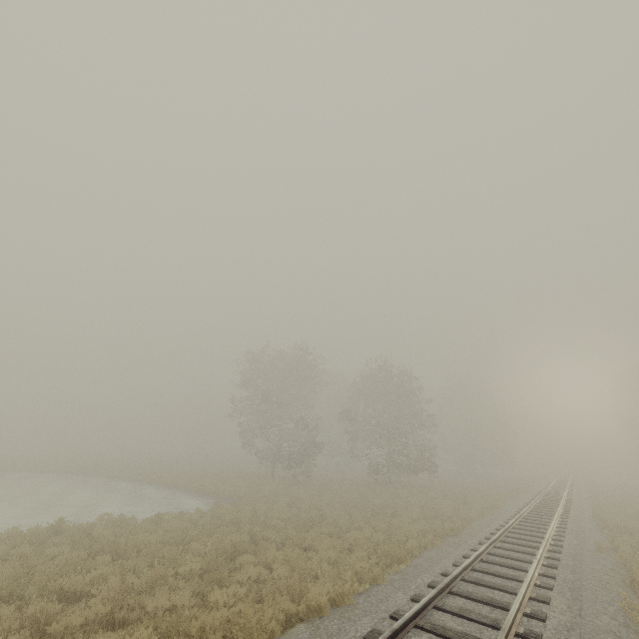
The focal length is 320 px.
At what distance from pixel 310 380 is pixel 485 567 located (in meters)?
24.9

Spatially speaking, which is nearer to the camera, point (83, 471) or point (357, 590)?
point (357, 590)

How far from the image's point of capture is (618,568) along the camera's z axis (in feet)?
36.5

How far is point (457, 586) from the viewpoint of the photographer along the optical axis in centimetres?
823

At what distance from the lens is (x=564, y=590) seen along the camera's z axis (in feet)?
27.5

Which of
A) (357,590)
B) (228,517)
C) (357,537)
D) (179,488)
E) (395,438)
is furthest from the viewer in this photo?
(395,438)

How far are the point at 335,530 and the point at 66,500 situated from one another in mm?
18252

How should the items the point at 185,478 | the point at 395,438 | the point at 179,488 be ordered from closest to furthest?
the point at 179,488, the point at 185,478, the point at 395,438

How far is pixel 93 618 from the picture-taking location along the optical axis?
666cm

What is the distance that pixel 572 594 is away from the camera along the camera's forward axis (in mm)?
8281

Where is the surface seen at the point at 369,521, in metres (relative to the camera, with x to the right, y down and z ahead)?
(2.62, 10.49, 16.58)

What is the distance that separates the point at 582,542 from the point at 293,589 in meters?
13.4

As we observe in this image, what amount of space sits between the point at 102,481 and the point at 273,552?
25.6 m

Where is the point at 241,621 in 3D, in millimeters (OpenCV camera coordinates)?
(-1447, 5576, 5898)

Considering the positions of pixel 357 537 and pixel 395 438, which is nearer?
pixel 357 537

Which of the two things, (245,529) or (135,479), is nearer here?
(245,529)

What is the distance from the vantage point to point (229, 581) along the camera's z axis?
8633mm

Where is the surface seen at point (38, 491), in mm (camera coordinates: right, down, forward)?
(-20040, 12281, 22781)
